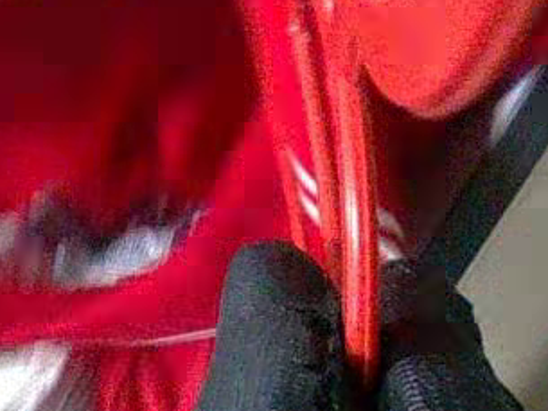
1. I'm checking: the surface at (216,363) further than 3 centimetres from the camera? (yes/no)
Yes
